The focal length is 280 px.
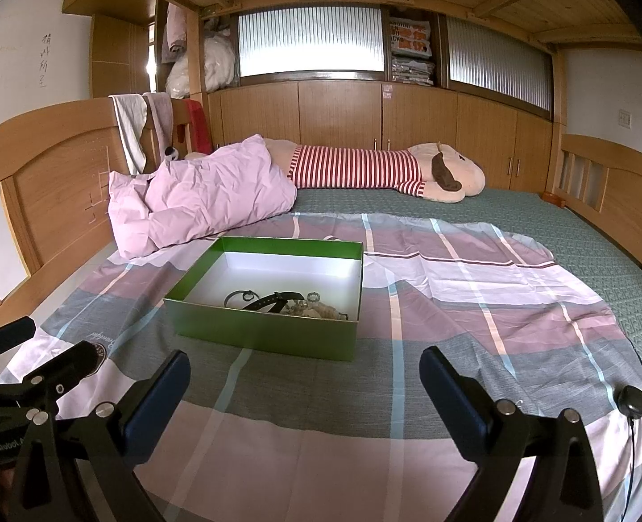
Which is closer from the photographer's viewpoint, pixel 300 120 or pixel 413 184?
pixel 413 184

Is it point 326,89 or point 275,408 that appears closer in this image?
point 275,408

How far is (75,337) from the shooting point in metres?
0.34

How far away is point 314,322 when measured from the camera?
1.036ft

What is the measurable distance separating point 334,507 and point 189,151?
1.31m

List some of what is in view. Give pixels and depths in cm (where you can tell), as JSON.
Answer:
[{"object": "plaid sheet", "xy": [467, 293], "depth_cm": 46.3}, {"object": "long plush toy", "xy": [378, 171], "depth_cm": 102.8}, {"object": "green mattress cover", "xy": [549, 223]}]

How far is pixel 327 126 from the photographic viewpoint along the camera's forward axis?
1.18 m

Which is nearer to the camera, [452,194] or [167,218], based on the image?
[167,218]

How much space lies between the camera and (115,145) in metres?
0.61

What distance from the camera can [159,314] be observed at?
418mm

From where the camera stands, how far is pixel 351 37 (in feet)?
3.30

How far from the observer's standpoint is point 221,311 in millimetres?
332

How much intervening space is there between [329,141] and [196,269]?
1.00 m

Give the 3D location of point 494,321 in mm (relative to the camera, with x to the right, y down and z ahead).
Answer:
(295, 99, 392)

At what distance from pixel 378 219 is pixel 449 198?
14.66 inches

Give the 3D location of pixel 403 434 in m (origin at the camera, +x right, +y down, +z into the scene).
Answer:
(0.094, 0.187, 0.247)

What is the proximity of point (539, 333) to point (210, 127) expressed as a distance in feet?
4.81

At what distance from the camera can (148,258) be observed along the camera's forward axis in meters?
0.59
